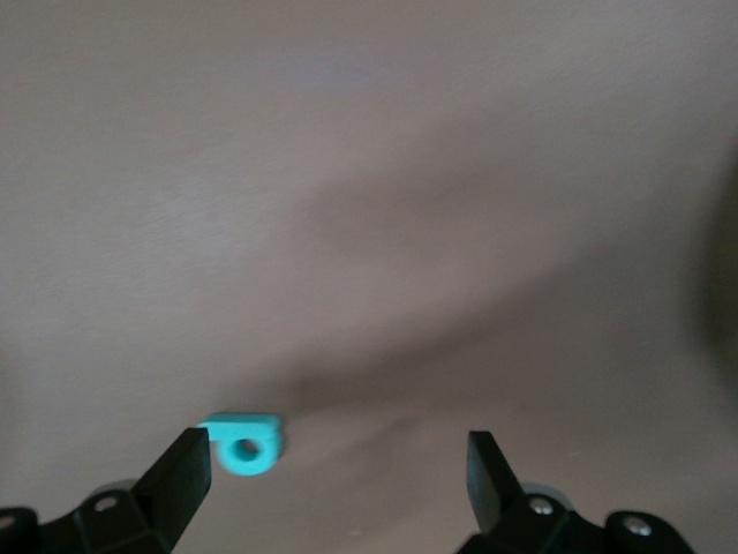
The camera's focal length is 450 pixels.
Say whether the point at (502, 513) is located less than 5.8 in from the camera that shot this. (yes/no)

Yes

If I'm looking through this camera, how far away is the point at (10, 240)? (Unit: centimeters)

18.1

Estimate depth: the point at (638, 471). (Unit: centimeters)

19.0

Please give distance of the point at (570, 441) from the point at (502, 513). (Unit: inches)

3.7

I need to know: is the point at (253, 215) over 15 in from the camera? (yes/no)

No

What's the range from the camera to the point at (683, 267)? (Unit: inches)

6.9

